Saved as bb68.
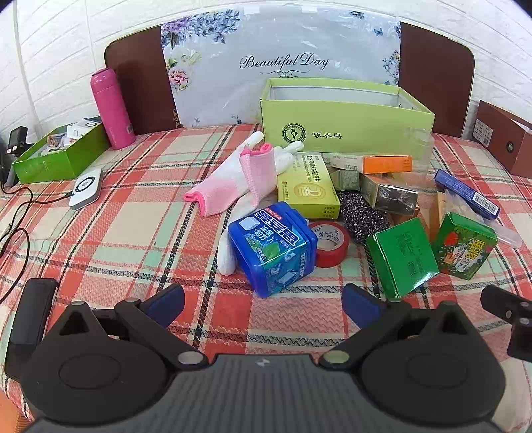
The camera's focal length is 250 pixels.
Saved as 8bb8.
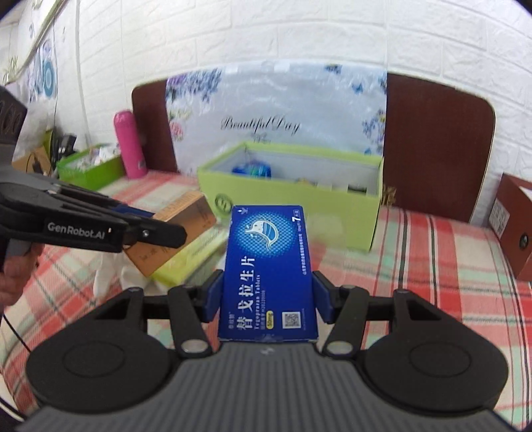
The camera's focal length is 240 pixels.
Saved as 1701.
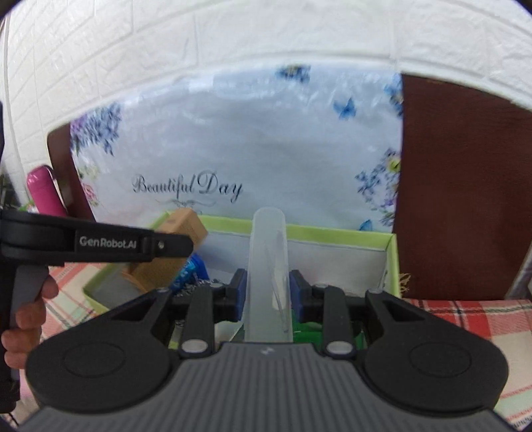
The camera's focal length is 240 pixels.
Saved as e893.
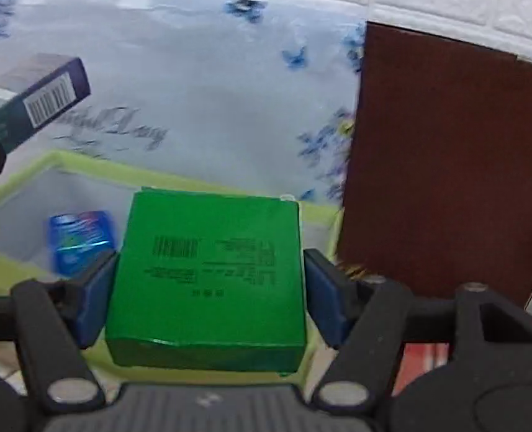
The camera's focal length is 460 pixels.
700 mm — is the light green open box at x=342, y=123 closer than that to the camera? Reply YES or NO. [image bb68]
YES
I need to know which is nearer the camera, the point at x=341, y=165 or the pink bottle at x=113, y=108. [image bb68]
the point at x=341, y=165
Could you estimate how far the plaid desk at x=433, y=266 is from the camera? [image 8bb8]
288 mm
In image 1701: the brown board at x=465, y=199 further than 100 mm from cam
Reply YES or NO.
YES
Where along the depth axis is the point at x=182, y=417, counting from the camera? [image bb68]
38 mm
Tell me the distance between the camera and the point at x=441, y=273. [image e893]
401 mm
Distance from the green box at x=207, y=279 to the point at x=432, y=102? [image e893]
272 mm
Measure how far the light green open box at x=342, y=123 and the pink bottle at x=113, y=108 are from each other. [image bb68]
476 mm
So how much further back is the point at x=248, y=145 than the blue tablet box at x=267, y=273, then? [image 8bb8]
365 mm
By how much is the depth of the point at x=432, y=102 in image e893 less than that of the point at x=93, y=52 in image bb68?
56 mm
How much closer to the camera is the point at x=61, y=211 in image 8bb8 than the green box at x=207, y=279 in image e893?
42 mm
